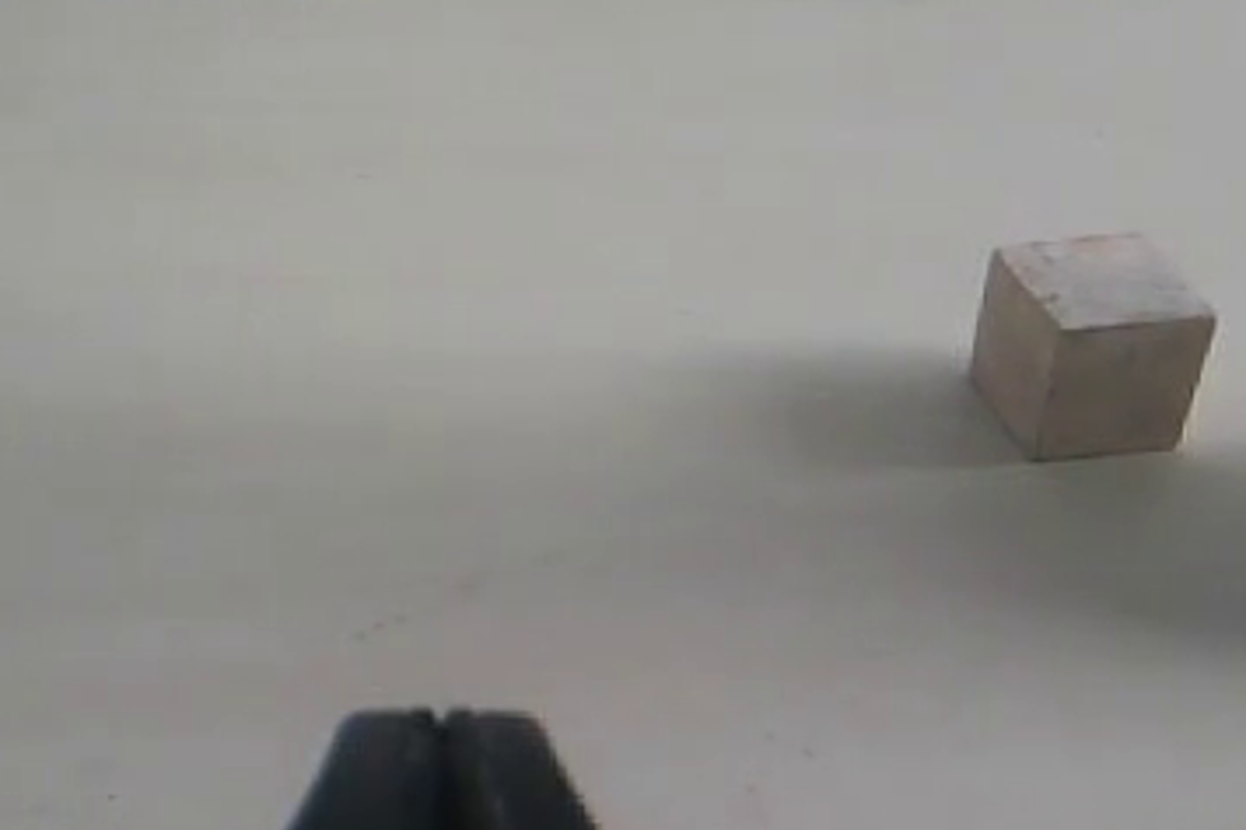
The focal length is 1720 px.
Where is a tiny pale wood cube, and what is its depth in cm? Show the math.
Location: (1093, 337)
Edge pixels: (1093, 236), (1093, 453)
Span in pixels = 453 - 236 = 217 px
Real span ~ 5.5 cm
Depth = focal length * real span / span in pixels = 1720 * 5.5 / 217 = 43.6 cm
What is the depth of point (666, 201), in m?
0.536
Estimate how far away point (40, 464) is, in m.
0.432
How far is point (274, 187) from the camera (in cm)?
54.4
